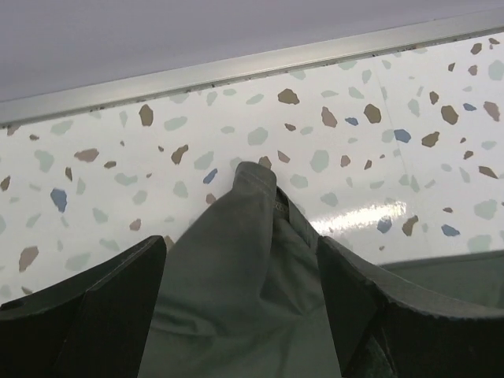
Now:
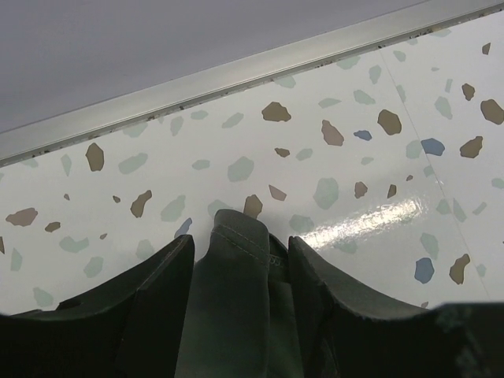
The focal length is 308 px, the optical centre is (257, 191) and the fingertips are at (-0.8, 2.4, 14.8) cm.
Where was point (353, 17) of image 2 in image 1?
[355, 30]
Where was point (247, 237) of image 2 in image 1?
[261, 182]
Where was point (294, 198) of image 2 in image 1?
[296, 162]
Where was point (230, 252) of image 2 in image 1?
[248, 190]
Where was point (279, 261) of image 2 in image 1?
[280, 206]
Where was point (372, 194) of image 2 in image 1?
[353, 165]
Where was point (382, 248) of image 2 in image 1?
[356, 205]
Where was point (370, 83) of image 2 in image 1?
[362, 83]
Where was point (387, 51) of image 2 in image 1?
[378, 60]
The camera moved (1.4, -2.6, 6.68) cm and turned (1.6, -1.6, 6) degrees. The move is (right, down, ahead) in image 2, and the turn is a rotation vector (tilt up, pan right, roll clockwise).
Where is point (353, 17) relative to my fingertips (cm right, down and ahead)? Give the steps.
Same point in image 1: (355, 30)
Lens distortion: small
Corrected for the turn = (355, 30) rotated by (-1.6, 1.6, -6) degrees = (346, 30)
Parallax in y = 30 - 17 = 13 px
Pixels from centre = 30 - 191 = -161 px
Depth = (focal length * move down - pixels from centre * move ahead) / parallax = (308 * (-2.6) - (-161) * 6.68) / 13 = (-800.8 - (-1075.48)) / 13 = 274.68 / 13 = 21.1 cm
Right of the camera: about 6.8 cm
Down from the camera: about -12.1 cm
Offset = (right, down, depth) - fingertips = (6.8, -12.1, 21.1) - (-0.8, 2.4, 14.8) = (7.6, -14.5, 6.3) cm
Between the fingers? no
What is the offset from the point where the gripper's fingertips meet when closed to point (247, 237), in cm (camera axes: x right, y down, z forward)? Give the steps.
Same point in image 1: (261, 182)
Lens distortion: small
Corrected for the turn = (261, 182) rotated by (-1.6, 1.6, -6) degrees = (269, 190)
Parallax in y = 190 - 237 = -47 px
Pixels from centre = 190 - 191 = -1 px
Depth = (focal length * move down - pixels from centre * move ahead) / parallax = (308 * (-2.6) - (-1) * 6.68) / (-47) = (-800.8 - (-6.68)) / (-47) = -794.12 / (-47) = 16.9 cm
Right of the camera = (x - centre x) * depth / focal length = (247 - 257) * 16.9 / 308 = -0.5 cm
Down from the camera = (y - centre y) * depth / focal length = (237 - 191) * 16.9 / 308 = 2.5 cm
Offset = (right, down, depth) - fingertips = (-0.5, 2.5, 16.9) - (-0.8, 2.4, 14.8) = (0.3, 0.1, 2.1) cm
Between the fingers? maybe
